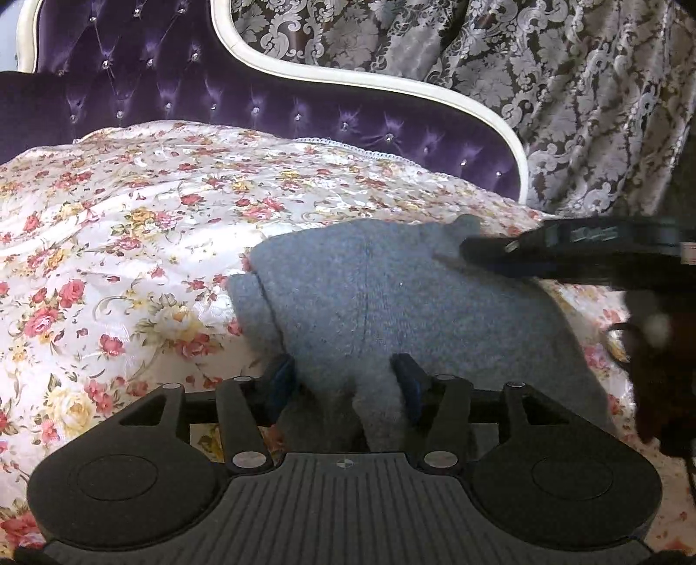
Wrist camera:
1. What's the camera's distance to the floral bedspread @ (x=131, y=244), in millimetres? A rough figure will do.
220 millimetres
2. What's the camera's distance to the spot at pixel (x=152, y=475), in millimetres? A rough figure will do.
49 millimetres
3. What's the camera's distance to the purple tufted backrest @ (x=244, y=104), in millimetres? A rough figure will do.
560 millimetres
4. What's the camera's distance to the spot at pixel (x=244, y=264), in millimetres? A rough figure will do.
226 millimetres
5. What's the camera's distance to the spot at pixel (x=255, y=28), in millimetres? A rough figure will do.
501 millimetres
6. What's the camera's distance to the spot at pixel (x=295, y=103), in millimetres? A rough figure will do.
574 millimetres
